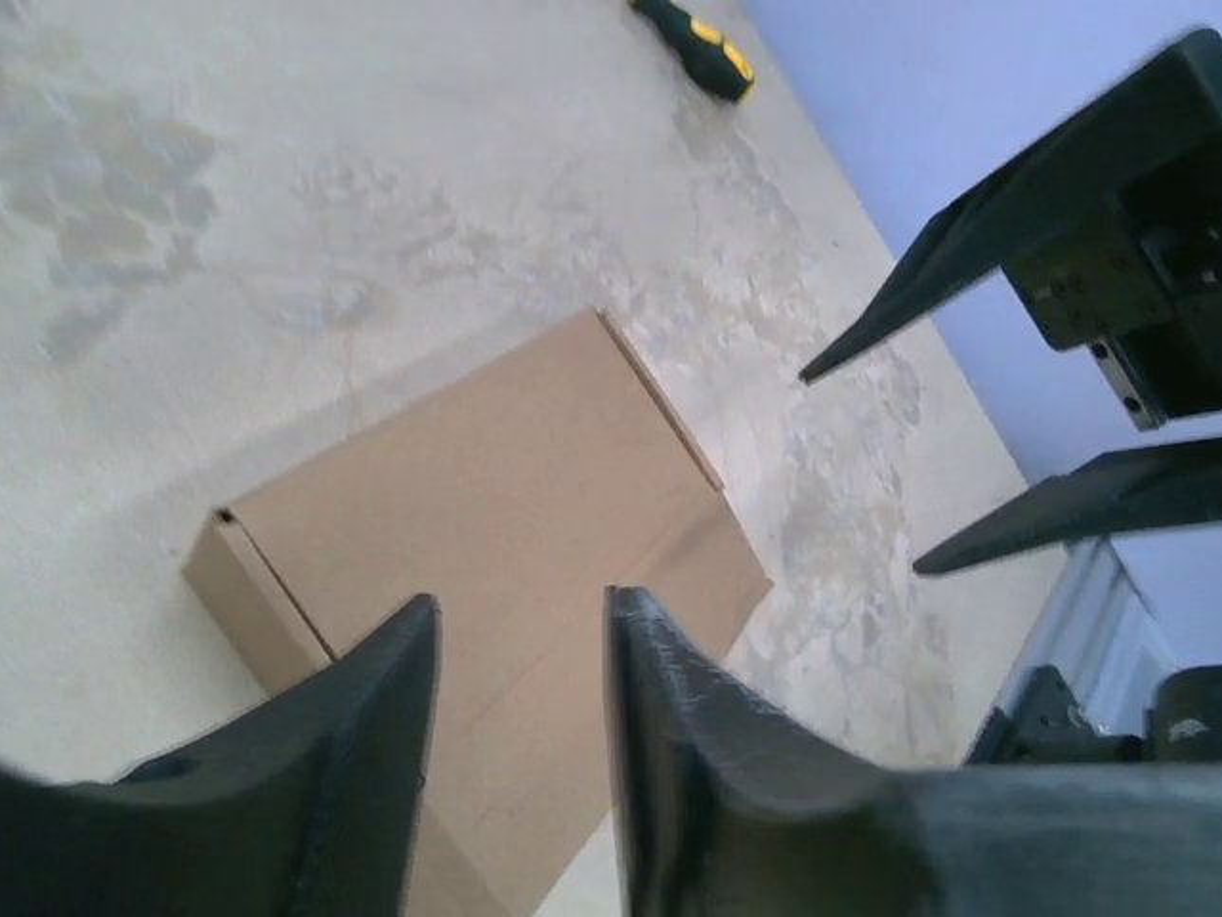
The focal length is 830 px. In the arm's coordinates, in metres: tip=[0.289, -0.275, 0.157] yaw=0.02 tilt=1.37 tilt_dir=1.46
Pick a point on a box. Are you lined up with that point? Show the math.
Box: at (526, 495)
Going straight down, the gripper lands at: (282, 725)
Error right in the image ≈ 0.054 m
Error up in the image ≈ 0.074 m
Image right, in the arm's axes = (cos(yaw), sin(yaw)) = (cos(0.02), sin(0.02)) = (1.000, 0.020)
Image up, in the arm's axes = (-sin(yaw), cos(yaw)) = (-0.020, 1.000)
Move = error right · image right + error up · image up = 0.054 · (1.000, 0.020) + 0.074 · (-0.020, 1.000) = (0.053, 0.075) m
Target = tip + move = (0.289, -0.275) + (0.053, 0.075) = (0.342, -0.200) m
Length of the move = √(0.053² + 0.075²) = 0.092 m
Lined up (within 0.02 m)? 0.092 ≥ 0.02, so no
